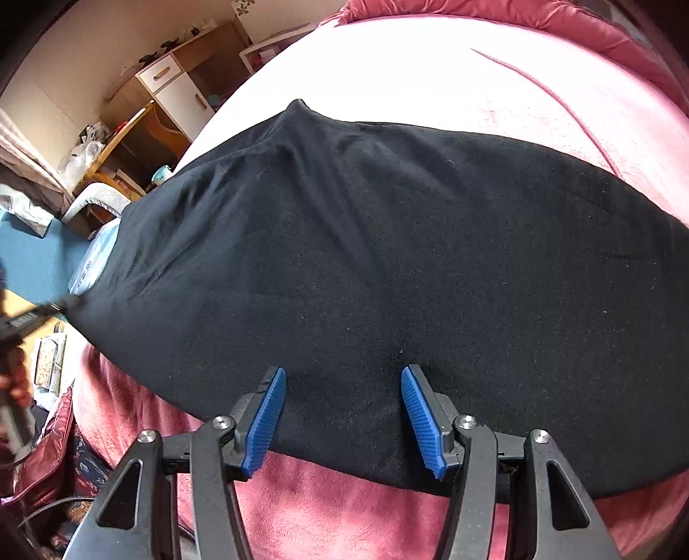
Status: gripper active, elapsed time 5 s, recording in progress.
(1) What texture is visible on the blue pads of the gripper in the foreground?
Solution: The blue pads have a texture of fine parallel ridges.
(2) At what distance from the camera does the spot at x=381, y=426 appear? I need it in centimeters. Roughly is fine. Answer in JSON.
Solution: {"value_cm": 11}
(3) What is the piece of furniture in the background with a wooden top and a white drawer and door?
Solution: It is a desk.
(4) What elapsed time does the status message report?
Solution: The reported elapsed time is 5 s.
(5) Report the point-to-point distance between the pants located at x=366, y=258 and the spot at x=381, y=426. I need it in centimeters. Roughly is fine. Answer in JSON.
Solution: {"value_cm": 8}
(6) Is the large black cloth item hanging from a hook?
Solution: No, it is not.
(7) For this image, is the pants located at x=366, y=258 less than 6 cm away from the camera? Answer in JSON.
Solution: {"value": false}
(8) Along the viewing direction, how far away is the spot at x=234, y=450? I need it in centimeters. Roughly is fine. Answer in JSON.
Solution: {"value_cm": 7}
